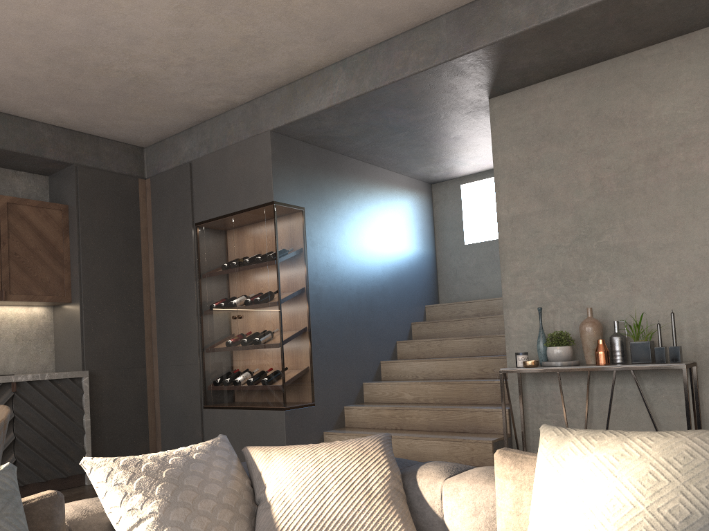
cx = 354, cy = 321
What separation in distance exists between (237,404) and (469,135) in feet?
9.76

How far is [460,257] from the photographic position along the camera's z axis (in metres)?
6.45

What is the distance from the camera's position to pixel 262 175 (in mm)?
4845

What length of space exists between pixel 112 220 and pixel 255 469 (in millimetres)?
4270

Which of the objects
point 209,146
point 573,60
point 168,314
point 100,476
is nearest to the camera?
point 100,476

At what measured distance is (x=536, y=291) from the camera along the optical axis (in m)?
4.20

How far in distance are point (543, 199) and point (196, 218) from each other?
2930 mm

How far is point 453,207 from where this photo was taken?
6.51 meters

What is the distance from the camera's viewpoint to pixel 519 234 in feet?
14.0

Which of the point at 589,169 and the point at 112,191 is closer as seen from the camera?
the point at 589,169

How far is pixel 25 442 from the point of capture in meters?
4.76

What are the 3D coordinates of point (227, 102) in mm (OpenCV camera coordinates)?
(-1027, -1772, 4945)

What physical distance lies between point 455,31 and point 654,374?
7.98 ft

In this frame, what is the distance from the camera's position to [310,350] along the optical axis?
16.3ft

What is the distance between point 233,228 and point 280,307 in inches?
48.6

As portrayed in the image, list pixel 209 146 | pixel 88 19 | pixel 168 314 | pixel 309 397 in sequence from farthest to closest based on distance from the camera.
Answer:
pixel 168 314 → pixel 209 146 → pixel 309 397 → pixel 88 19

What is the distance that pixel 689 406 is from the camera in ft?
10.9

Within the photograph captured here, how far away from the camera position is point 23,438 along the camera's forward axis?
15.6 feet

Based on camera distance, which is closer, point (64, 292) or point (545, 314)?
point (545, 314)

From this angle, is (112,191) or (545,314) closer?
(545,314)

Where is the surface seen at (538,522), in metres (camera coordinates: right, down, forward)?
(0.43, 0.47, 1.44)

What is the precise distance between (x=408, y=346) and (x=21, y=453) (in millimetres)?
3372

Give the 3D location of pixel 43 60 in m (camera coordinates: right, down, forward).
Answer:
(-2.09, -1.75, 4.10)
